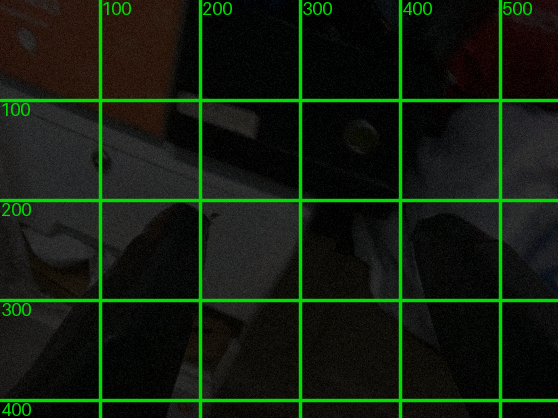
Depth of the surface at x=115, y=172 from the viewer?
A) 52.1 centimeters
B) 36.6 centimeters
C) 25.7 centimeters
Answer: B
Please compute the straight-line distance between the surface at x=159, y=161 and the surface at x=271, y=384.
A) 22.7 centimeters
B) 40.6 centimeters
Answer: A
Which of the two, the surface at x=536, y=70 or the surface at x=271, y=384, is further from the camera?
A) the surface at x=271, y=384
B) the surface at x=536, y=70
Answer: B
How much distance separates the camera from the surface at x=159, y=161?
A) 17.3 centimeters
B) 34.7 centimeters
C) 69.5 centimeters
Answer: B
